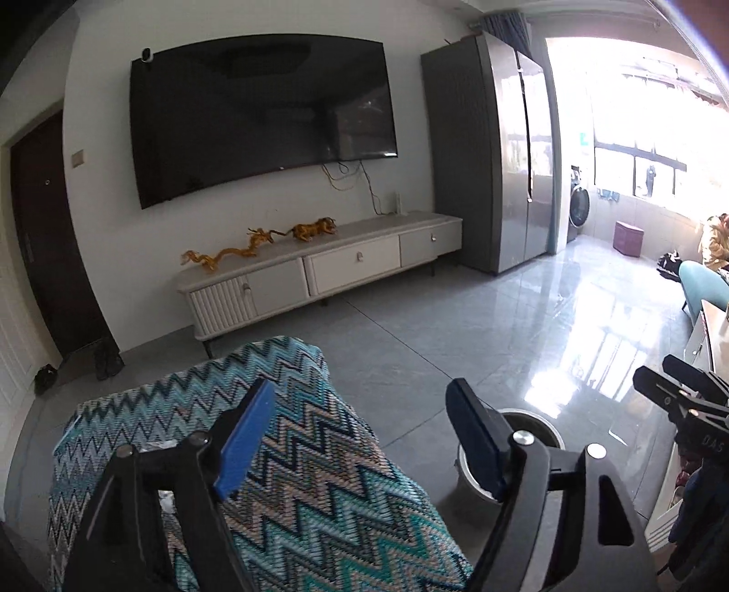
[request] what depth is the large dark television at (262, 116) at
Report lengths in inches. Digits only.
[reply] 45.6
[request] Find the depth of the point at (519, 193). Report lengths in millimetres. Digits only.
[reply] 1603
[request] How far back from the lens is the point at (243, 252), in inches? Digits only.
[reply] 53.1
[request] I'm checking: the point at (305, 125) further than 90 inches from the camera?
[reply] No.
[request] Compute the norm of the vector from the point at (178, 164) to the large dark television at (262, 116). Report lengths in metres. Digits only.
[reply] 0.503
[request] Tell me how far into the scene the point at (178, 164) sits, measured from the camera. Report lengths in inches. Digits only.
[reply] 40.7
